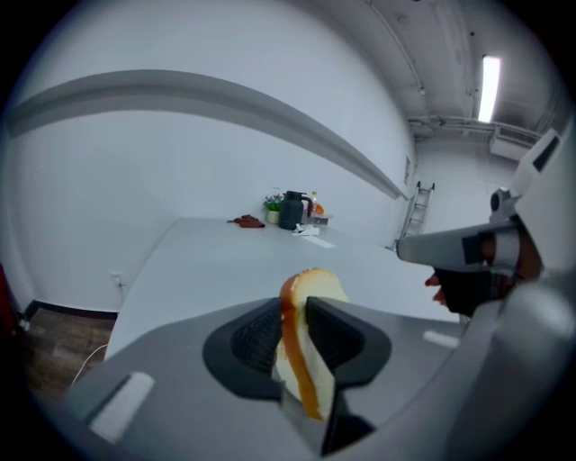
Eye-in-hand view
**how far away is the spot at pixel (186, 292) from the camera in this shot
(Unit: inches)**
7.3 inches

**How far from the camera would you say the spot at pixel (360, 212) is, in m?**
1.511 meters

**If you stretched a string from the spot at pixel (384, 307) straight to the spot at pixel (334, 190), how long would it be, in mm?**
1088 millimeters

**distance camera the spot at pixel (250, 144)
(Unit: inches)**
26.9 inches

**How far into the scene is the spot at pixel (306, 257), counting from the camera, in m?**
0.410 meters

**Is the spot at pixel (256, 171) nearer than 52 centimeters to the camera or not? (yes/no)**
no

